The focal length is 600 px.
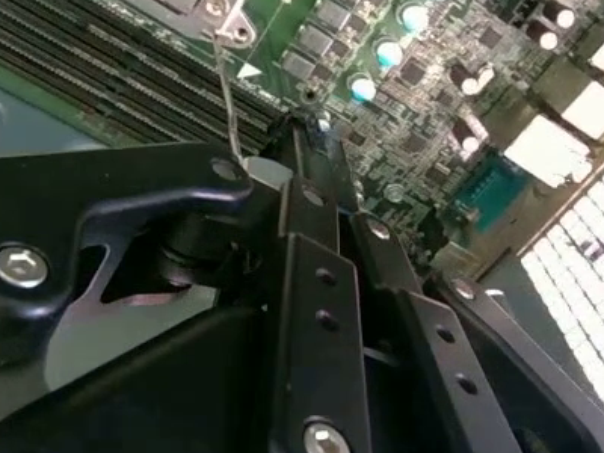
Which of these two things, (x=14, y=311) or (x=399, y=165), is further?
(x=399, y=165)

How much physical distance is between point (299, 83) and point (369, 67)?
0.025 metres

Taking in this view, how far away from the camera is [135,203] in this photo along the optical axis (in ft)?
0.309

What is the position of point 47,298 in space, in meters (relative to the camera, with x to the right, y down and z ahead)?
(-0.030, 0.009, 0.070)

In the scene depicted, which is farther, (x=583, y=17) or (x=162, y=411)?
(x=583, y=17)

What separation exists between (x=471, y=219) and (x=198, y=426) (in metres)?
0.190

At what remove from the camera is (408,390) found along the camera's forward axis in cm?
9.0

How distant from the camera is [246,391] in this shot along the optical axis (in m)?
0.078

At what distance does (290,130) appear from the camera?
0.156m

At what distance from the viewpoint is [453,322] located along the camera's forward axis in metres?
0.103

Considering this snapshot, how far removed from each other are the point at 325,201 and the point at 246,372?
5.3 cm

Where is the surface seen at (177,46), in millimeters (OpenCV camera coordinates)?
(-44, -63, 204)

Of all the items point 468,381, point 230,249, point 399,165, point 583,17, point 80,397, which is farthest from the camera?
point 399,165

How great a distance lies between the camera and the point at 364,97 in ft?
0.681

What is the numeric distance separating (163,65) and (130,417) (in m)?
0.164

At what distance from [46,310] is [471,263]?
182 millimetres

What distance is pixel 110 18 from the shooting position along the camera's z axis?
0.197 meters

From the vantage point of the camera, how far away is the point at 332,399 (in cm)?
7.3

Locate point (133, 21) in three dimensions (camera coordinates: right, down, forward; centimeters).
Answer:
(-5.8, -7.0, 19.8)

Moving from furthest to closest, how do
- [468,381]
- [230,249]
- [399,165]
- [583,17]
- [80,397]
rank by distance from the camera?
[399,165] → [583,17] → [230,249] → [468,381] → [80,397]

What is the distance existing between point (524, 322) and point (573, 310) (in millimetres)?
17

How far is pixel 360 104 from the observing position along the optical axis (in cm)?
21.8

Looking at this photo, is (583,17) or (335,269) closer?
(335,269)
